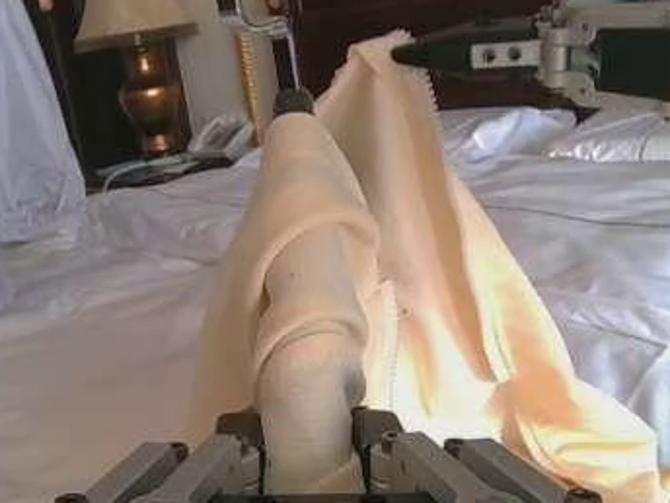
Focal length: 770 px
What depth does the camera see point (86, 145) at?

about 377.7 cm

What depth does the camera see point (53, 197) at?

about 134.2 cm

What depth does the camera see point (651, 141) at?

about 140.1 cm

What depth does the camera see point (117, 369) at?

about 89.8 cm

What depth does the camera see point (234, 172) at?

about 184.4 cm

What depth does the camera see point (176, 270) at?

about 130.6 cm

